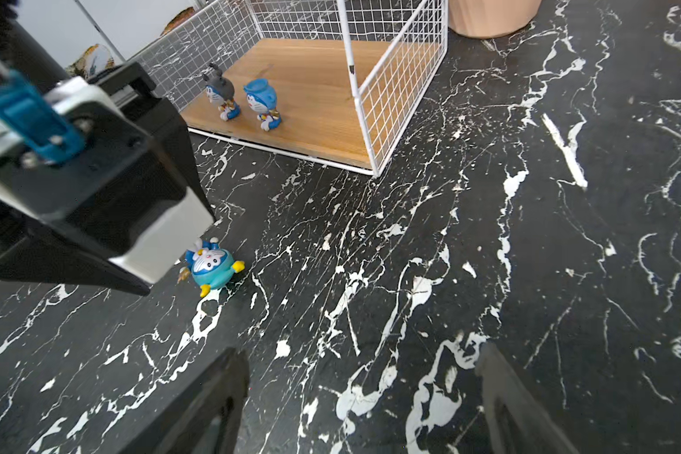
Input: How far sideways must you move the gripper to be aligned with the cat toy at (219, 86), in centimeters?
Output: Left 16.1 centimeters
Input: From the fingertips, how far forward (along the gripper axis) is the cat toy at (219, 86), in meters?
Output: 0.273 meters
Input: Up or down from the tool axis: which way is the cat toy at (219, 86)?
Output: Up
